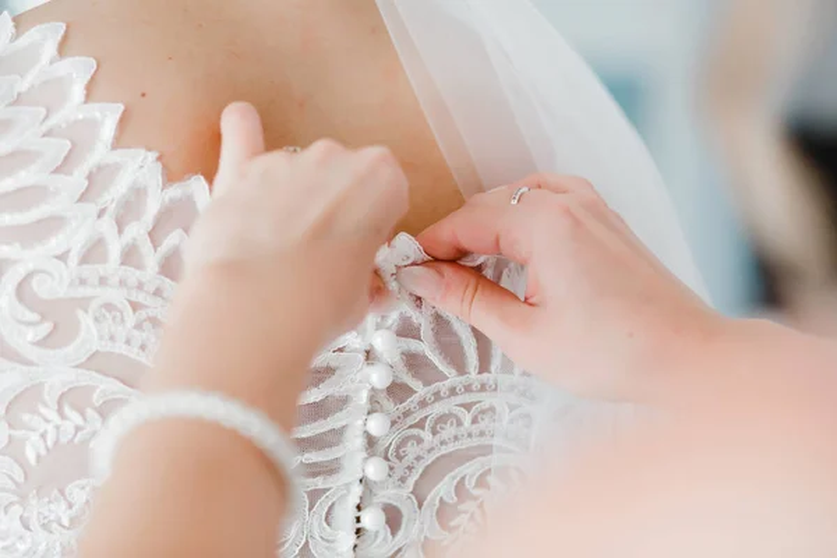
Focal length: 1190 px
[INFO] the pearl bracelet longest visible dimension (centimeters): 6.6
